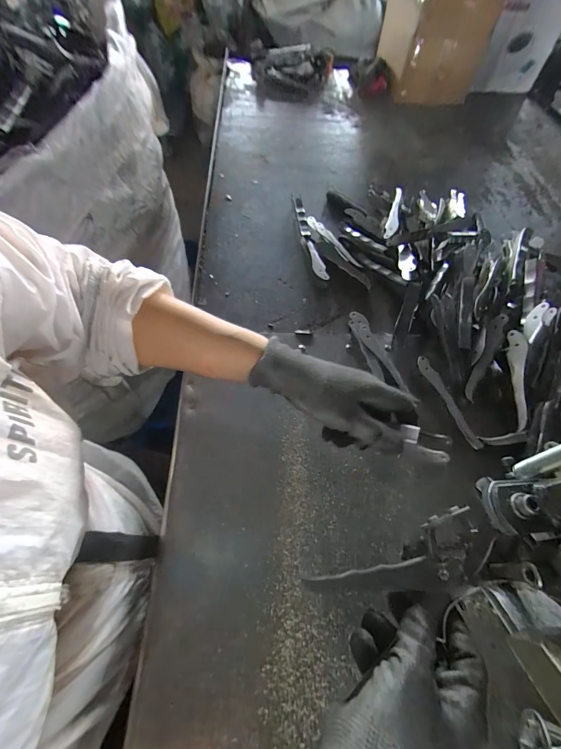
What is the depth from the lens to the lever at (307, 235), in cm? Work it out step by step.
Opposite edges: (292, 197), (325, 284)
Actual size across the view ≈ 17.0 cm
Size in the image = √((325 - 292)² + (284 - 197)²) = 93 px
Focal length ≈ 320 px
Depth = focal length × actual size / size in the image = 320 × 17.0 / 93 = 58.5 cm
